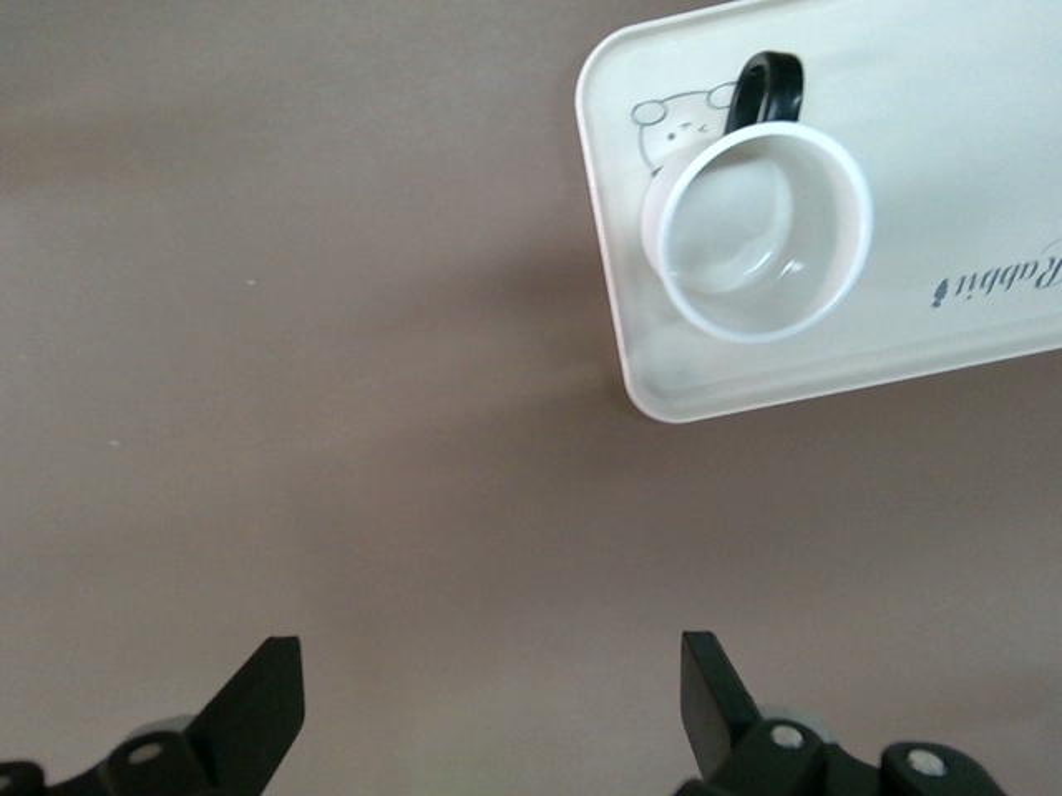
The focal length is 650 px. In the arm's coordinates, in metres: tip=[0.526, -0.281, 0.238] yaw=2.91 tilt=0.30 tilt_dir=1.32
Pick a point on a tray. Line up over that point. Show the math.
Tray: at (978, 349)
Spot straight below the gripper: (520, 353)
Offset right in the image ≈ 0.280 m
Offset up in the image ≈ -0.002 m
Image right, in the arm's axes = (cos(yaw), sin(yaw)) = (cos(2.91), sin(2.91)) = (-0.973, 0.230)
Image up, in the arm's axes = (-sin(yaw), cos(yaw)) = (-0.230, -0.973)
Move = offset right * image right + offset up * image up = 0.280 * (-0.973, 0.230) + (-0.002) * (-0.230, -0.973) = (-0.272, 0.066) m
Goal = tip + move = (0.526, -0.281) + (-0.272, 0.066) = (0.254, -0.215) m
Length of the move = sqrt((-0.272)^2 + 0.066^2) = 0.280 m
Already lined up (within 0.02 m)? 0.280 >= 0.02, so no
